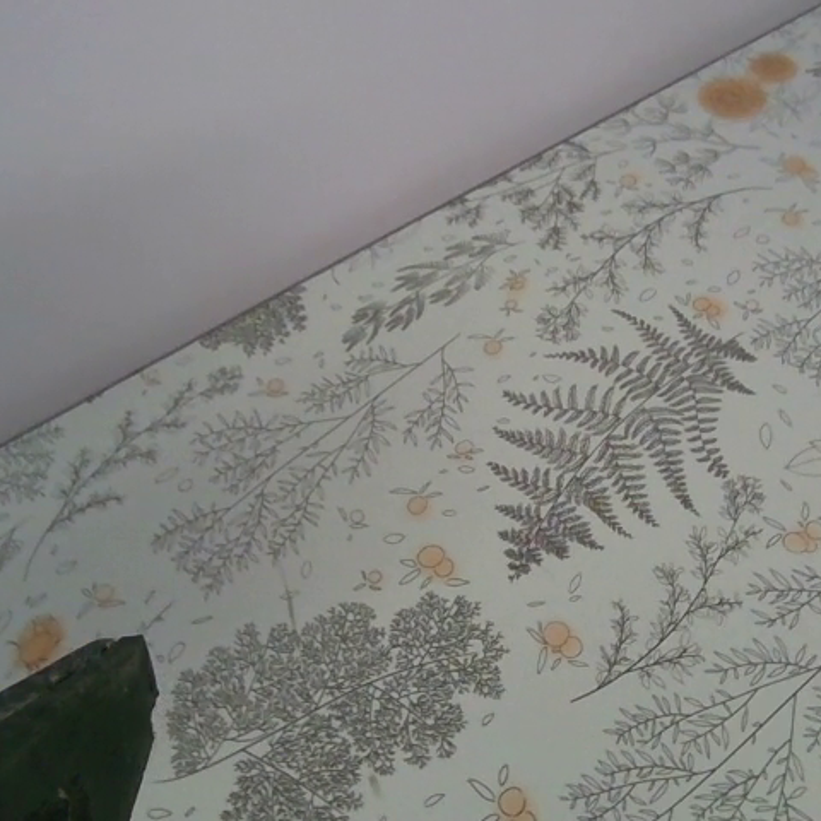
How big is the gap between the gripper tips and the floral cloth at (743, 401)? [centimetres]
27.0
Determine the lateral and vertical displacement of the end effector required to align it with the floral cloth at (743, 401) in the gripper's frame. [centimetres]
11.4 right / 6.7 down
